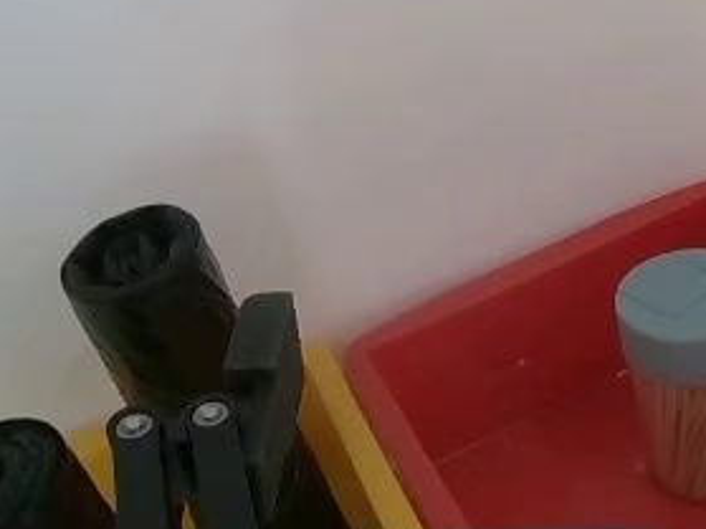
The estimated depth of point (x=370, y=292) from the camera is 41 cm.
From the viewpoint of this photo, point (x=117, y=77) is 34 cm away.
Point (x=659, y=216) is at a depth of 41 cm.
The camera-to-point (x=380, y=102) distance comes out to 37 cm.
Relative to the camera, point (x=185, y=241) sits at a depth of 29 cm.
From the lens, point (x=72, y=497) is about 22 cm away.
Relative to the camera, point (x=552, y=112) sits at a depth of 39 cm.
